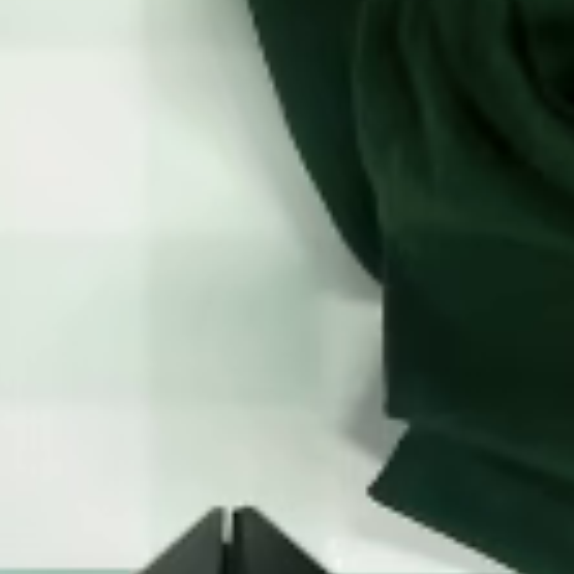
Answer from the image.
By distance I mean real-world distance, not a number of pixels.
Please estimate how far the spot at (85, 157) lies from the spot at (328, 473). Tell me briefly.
Around 3.8 inches.
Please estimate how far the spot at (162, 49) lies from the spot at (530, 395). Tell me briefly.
4.4 inches
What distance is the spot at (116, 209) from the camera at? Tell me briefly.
Around 10.9 inches.
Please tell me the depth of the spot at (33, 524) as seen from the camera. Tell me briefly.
The camera is 11.4 inches from the spot at (33, 524).
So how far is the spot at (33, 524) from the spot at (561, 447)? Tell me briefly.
I'd say 5.0 inches.
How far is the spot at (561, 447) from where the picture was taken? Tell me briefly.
Approximately 10.1 inches.
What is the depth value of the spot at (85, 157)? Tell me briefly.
I'd estimate 10.8 inches.
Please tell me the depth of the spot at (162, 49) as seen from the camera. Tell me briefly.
Somewhere near 10.6 inches.
